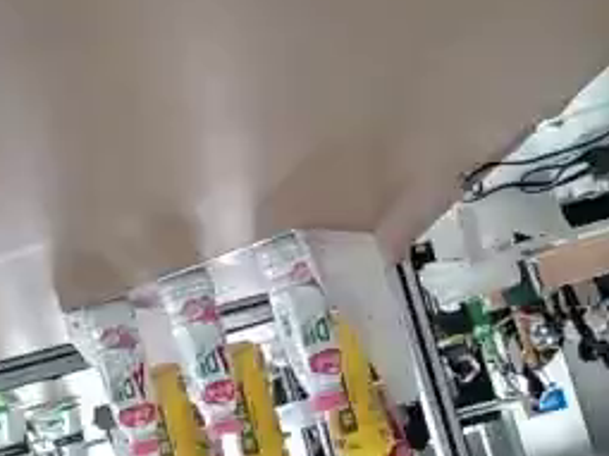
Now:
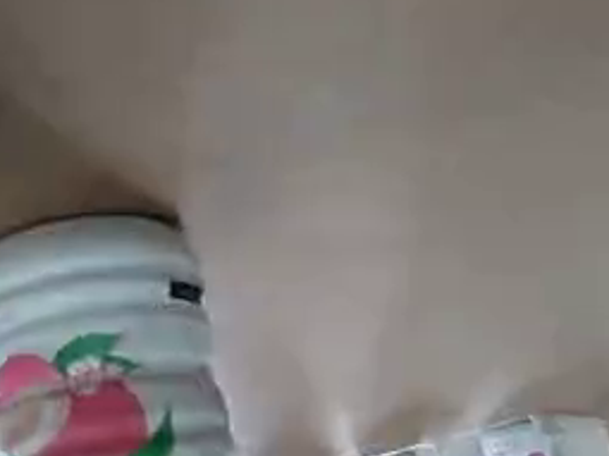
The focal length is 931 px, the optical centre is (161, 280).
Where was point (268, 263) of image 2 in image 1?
out of view
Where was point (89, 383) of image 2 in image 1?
out of view
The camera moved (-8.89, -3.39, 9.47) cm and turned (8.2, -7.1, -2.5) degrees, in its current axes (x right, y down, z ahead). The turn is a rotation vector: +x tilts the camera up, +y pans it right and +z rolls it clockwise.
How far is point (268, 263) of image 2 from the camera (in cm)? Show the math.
Match in image 1: out of view, so can't triangulate
Depth ≈ 28.8 cm
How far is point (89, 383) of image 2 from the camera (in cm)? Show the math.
Match in image 1: out of view, so can't triangulate
Depth ≈ 20.9 cm
